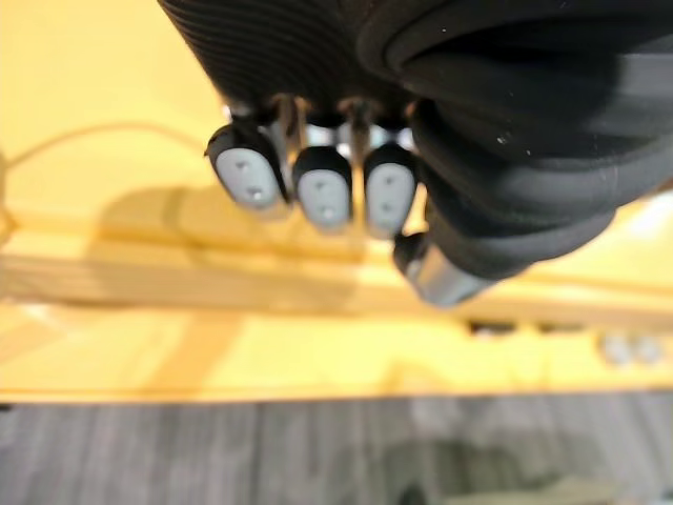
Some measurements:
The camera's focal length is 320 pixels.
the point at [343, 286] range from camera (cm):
18.0
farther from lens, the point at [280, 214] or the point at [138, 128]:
point at [138, 128]
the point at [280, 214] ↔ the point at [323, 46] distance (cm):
5.3
